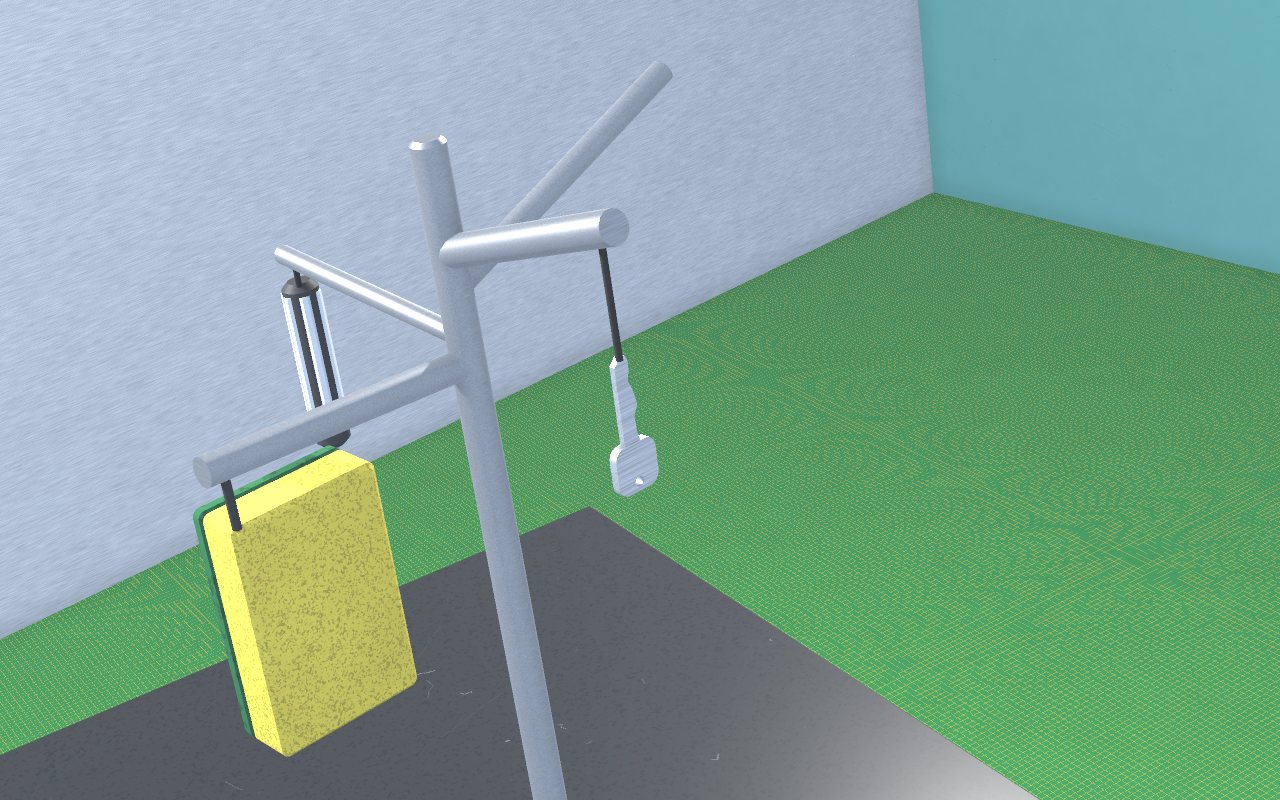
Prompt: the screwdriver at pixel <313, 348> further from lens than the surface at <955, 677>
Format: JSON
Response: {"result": false}

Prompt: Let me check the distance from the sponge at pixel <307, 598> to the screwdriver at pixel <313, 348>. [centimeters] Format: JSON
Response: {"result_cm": 14.9}

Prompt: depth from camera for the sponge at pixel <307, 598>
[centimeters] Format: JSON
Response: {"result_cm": 80.7}

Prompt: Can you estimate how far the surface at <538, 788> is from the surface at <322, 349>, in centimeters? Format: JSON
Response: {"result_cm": 20.7}

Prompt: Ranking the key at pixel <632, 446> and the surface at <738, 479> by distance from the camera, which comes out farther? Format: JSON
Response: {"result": "surface at <738, 479>"}

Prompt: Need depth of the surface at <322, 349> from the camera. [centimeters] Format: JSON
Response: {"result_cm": 92.3}

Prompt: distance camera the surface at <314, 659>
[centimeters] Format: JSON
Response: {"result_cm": 81.6}

